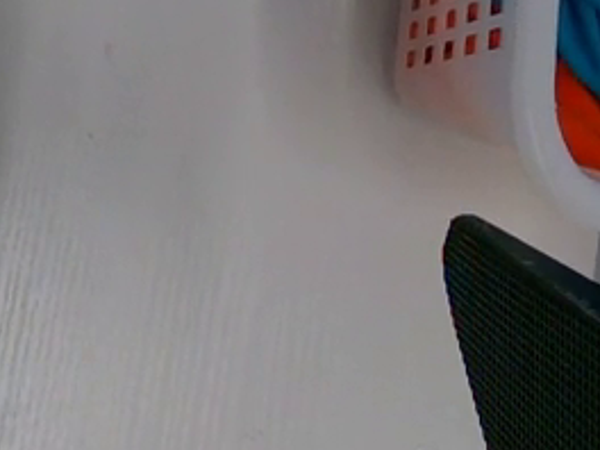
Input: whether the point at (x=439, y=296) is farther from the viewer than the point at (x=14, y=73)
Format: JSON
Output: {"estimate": true}
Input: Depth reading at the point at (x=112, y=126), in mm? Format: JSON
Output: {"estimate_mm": 286}
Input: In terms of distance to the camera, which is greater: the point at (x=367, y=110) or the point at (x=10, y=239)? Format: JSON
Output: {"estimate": "point at (x=367, y=110)"}
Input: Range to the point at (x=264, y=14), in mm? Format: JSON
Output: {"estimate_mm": 312}
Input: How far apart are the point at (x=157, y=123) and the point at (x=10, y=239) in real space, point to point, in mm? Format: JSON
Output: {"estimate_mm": 62}
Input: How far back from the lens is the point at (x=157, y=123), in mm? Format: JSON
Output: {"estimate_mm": 294}
